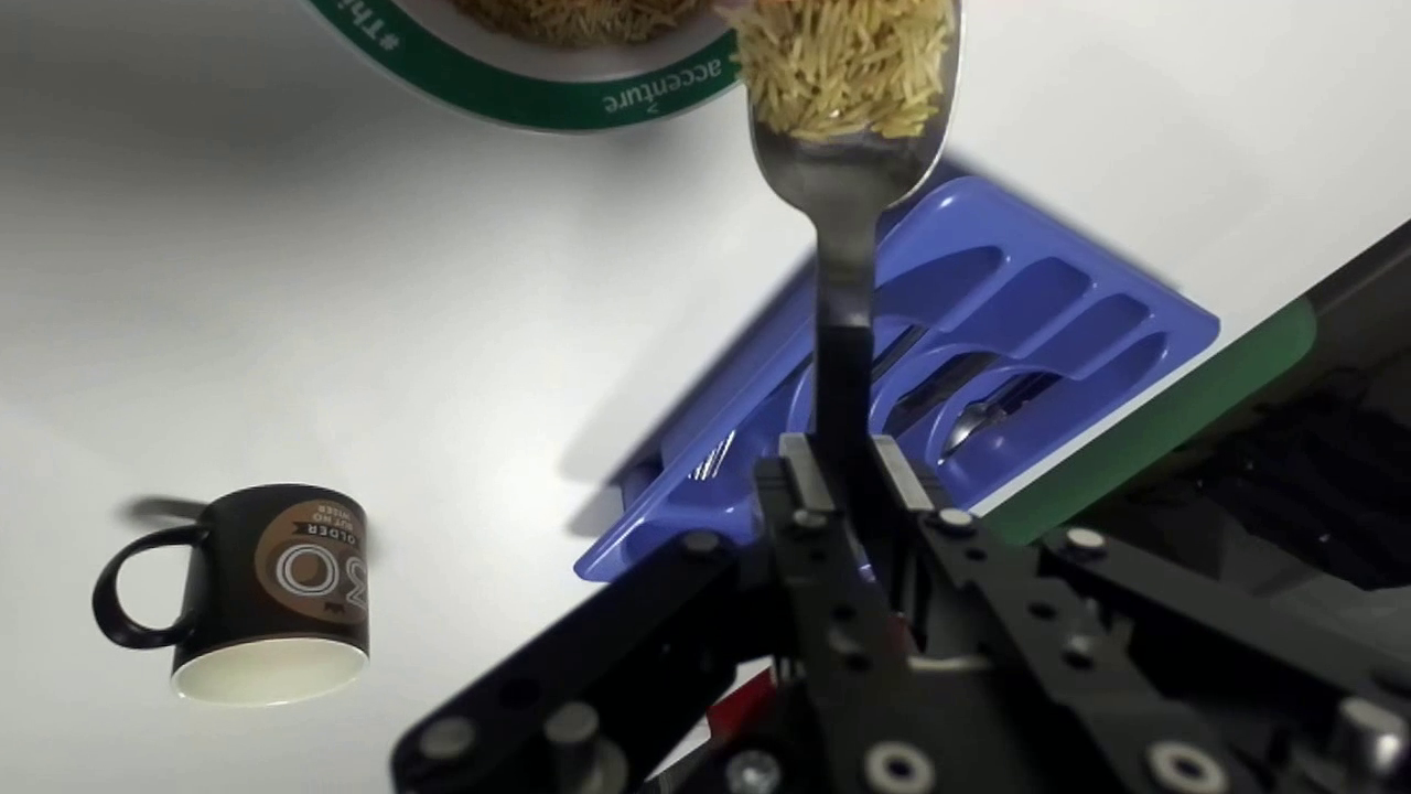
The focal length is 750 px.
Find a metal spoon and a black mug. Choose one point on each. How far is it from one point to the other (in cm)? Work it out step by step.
Metal spoon: at (854, 174), depth ≈ 15.5 cm
Black mug: at (267, 635), depth ≈ 35.7 cm
Gap across the image ≈ 28.4 cm
Depth gap = 35.7 − 15.5 = 20.2 cm
Distance = √(gap across the image² + depth gap²) = √(28.4² + 20.2²) = 34.9 cm
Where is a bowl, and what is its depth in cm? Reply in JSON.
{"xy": [536, 86], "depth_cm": 21.8}
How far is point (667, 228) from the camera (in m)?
0.338
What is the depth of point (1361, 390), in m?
1.584
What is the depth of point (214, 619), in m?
0.361
